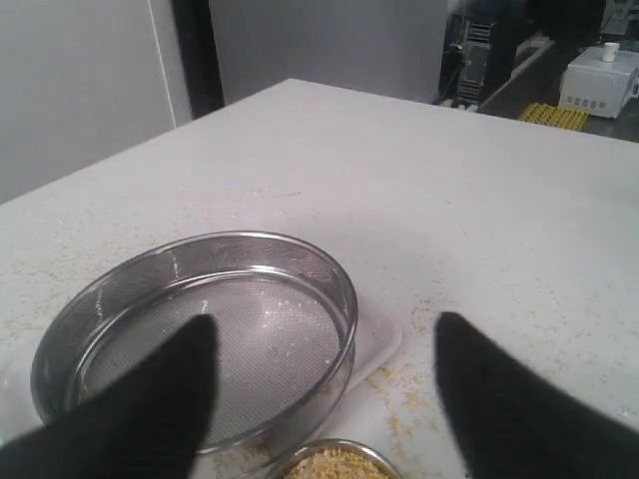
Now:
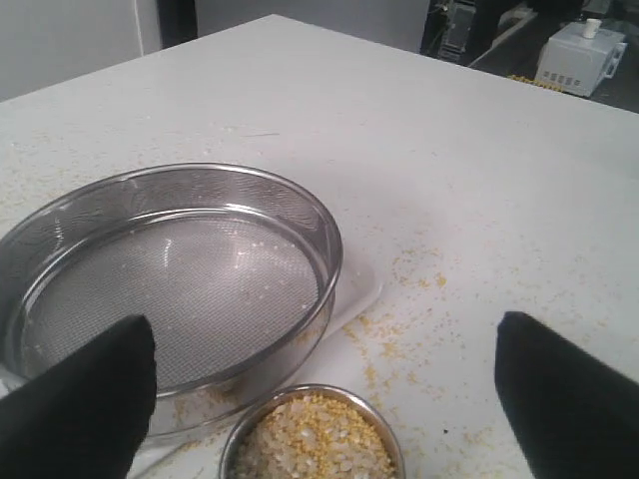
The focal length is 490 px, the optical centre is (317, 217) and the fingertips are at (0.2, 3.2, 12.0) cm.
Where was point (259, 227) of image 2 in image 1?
[283, 285]
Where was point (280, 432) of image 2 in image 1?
out of view
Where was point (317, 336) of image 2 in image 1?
[340, 390]
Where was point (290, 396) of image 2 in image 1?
[312, 451]
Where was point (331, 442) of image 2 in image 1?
out of view
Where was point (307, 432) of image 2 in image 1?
out of view
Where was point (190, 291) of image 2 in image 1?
[223, 352]
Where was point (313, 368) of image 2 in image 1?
[338, 420]
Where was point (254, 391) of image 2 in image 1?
[284, 444]
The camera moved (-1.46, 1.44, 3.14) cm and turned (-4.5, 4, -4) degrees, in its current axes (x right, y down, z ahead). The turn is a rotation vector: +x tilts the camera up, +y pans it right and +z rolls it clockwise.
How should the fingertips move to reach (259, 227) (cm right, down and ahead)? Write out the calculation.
Same point in image 1: (283, 285)
Lens distortion: small
Without the rotation = (283, 285) rotated by (4.5, -4, 4) degrees = (245, 243)
Parallax in y = 243 - 227 = 16 px
Pixels from centre = 243 - 217 = 26 px
Depth = (focal length × move down - pixels from centre × move ahead) / parallax = (490 × 1.44 - 26 × 3.14) / 16 = (705.6 - 81.64) / 16 = 623.96 / 16 = 39.0 cm
Right of the camera = (x - centre x) × depth / focal length = (259 - 317) × 39.0 / 490 = -4.6 cm
Down from the camera = (y - centre y) × depth / focal length = (227 - 217) × 39.0 / 490 = 0.8 cm
Offset = (right, down, depth) - fingertips = (-4.6, 0.8, 39.0) - (0.2, 3.2, 12.0) = (-4.8, -2.4, 27.0) cm
Would the fingertips close on that exact spot? no
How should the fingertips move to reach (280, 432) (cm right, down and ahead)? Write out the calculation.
Same point in image 1: out of view, so can't triangulate
Depth by eye ≈ 19.9 cm
Right of the camera = (x - centre x) × depth / focal length = (280 - 317) × 19.9 / 490 = -1.5 cm
Down from the camera = (y - centre y) × depth / focal length = (432 - 217) × 19.9 / 490 = 8.7 cm
Offset = (right, down, depth) - fingertips = (-1.5, 8.7, 19.9) - (0.2, 3.2, 12.0) = (-1.7, 5.5, 7.9) cm
Would the fingertips close on that exact spot? no
